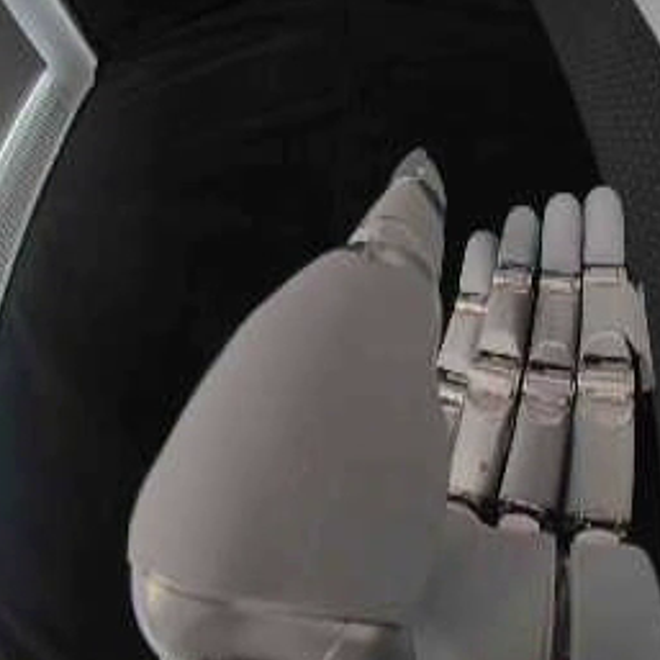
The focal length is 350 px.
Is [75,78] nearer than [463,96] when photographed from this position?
No

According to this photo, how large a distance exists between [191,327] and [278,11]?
1091 millimetres

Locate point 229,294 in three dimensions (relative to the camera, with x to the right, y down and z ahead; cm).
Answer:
(-24.1, -6.7, 82.3)

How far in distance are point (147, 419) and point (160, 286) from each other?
29.1 cm

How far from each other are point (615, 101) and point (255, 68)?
1163 mm

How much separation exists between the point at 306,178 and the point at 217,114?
0.476 meters

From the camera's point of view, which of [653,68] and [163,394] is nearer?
[653,68]

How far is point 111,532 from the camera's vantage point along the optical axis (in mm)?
742

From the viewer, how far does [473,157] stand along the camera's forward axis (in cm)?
72.3

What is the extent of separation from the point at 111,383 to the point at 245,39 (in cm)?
110.9

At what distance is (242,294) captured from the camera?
31.93 inches

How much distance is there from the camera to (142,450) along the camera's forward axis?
77.9 centimetres

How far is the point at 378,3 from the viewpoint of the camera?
1.021 meters

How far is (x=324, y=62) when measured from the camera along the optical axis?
986mm

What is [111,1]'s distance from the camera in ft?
4.115

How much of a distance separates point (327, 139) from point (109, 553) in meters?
1.026

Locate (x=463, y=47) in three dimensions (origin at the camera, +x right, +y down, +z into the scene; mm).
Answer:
(384, -669, 843)

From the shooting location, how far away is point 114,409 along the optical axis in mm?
839

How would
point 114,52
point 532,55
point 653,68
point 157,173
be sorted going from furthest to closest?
point 114,52 → point 157,173 → point 532,55 → point 653,68

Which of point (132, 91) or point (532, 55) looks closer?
point (532, 55)

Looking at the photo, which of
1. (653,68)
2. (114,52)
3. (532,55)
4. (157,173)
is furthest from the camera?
(114,52)

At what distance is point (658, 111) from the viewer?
16.6cm

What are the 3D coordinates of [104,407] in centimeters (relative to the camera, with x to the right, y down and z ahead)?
(-62.1, 17.7, 85.2)
